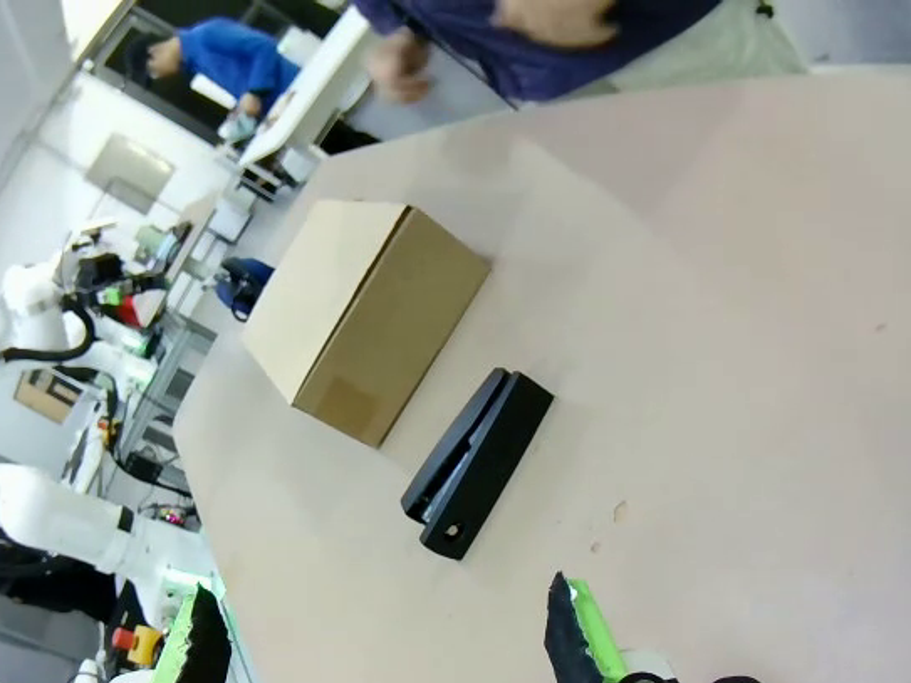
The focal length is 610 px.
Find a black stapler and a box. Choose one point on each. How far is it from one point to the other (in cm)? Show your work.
Black stapler: pixel (458, 485), depth ≈ 36.2 cm
Box: pixel (368, 294), depth ≈ 46.4 cm
Difference across the image ≈ 14.6 cm
Depth difference = 46.4 - 36.2 = 10.2 cm
Total distance = sqrt(difference across the image^2 + depth difference^2) = sqrt(14.6^2 + 10.2^2) = 17.8 cm
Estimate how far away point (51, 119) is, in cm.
483.7
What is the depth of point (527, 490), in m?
0.357
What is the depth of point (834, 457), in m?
0.211
